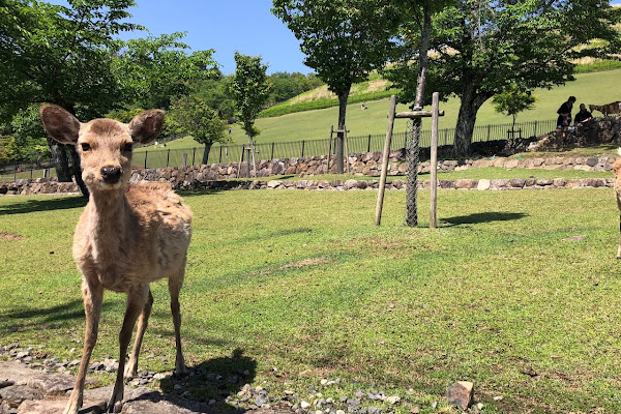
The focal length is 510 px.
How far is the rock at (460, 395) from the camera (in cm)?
418.0
